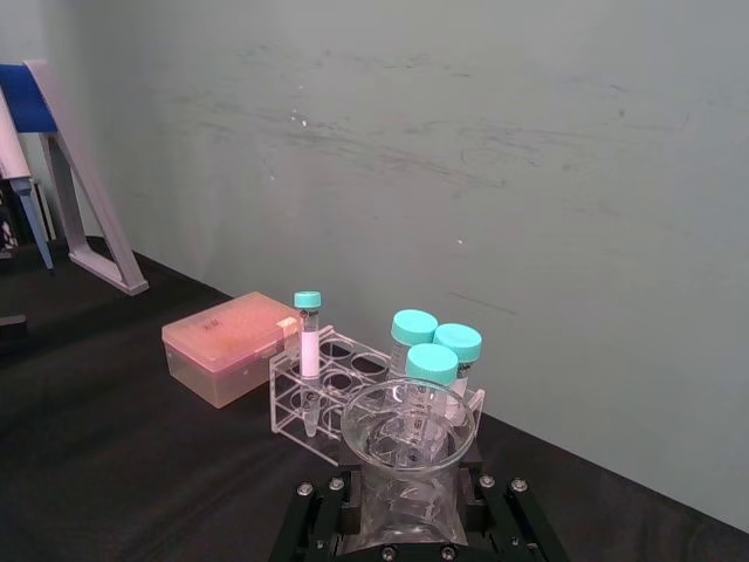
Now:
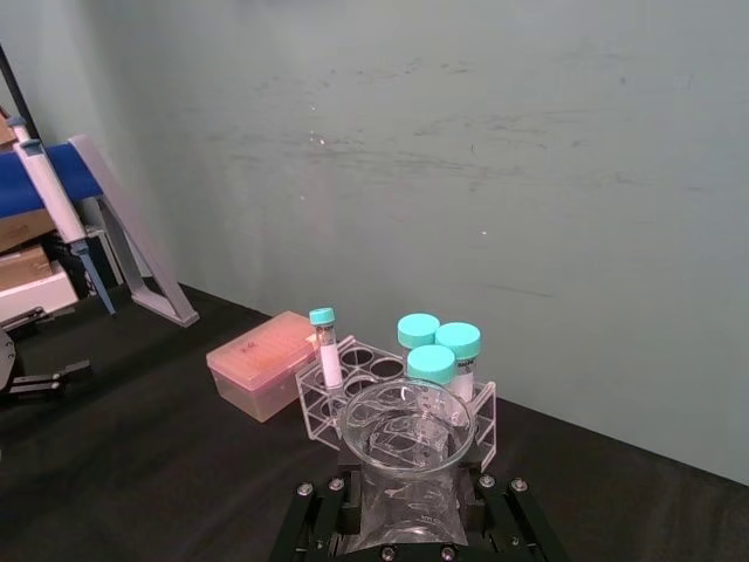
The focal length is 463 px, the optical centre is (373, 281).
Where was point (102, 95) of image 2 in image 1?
[56, 30]
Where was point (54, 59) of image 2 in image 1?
out of view
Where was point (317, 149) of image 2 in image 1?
[298, 129]
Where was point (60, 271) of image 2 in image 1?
out of view
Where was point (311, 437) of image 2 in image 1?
[274, 429]
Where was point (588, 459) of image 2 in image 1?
[561, 478]
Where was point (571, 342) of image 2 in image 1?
[529, 360]
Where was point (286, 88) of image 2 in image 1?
[273, 60]
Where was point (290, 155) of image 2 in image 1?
[267, 131]
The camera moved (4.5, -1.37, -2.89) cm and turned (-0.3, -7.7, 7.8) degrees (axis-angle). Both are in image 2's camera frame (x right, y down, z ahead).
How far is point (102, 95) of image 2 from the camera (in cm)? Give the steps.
Match in image 1: (56, 30)
Lens distortion: small
With the camera's turn undone = (56, 30) rotated by (0.3, 7.7, -7.8) degrees = (112, 85)
Disparity in x = 112 - 102 = 10 px
Pixels from centre = 112 - 373 = -261 px
Depth = (focal length × move right - pixels from centre × move ahead) / disparity = (463 × 4.5 - (-261) × (-2.89)) / 10 = (2083.5 - 754.29) / 10 = 1329.21 / 10 = 132.9 cm
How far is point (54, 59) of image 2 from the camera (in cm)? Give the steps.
Match in image 1: out of view, so can't triangulate
Estimated depth ≈ 142.3 cm
